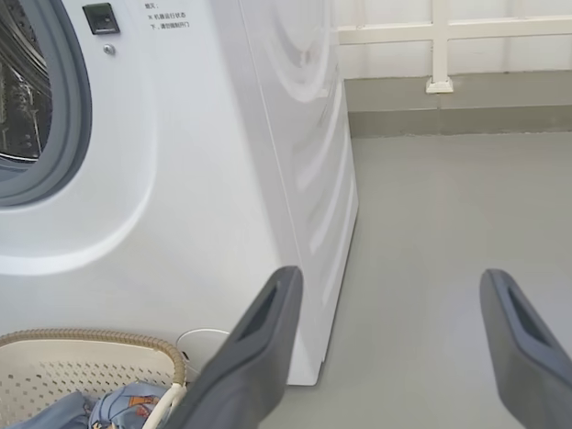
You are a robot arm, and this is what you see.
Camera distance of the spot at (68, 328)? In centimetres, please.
58.3cm
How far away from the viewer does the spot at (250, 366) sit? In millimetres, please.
76mm
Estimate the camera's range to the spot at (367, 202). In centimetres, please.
90.2cm
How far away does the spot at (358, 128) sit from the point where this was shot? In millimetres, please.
1120mm
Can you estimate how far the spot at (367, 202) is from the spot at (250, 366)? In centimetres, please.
84.4cm
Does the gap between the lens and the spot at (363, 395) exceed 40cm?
yes
